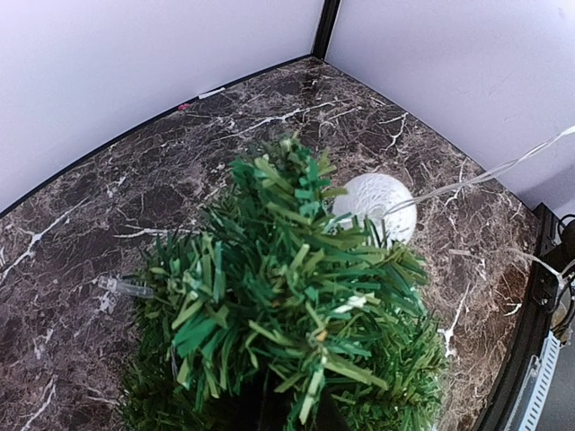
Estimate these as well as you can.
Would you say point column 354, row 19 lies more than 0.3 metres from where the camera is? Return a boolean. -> true
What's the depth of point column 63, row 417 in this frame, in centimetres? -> about 23.6 centimetres
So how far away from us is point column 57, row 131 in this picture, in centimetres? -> about 39.9 centimetres
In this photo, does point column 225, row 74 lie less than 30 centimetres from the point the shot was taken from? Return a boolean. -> false
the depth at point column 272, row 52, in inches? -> about 26.8 inches
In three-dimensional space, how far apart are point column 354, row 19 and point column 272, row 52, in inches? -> about 9.4 inches
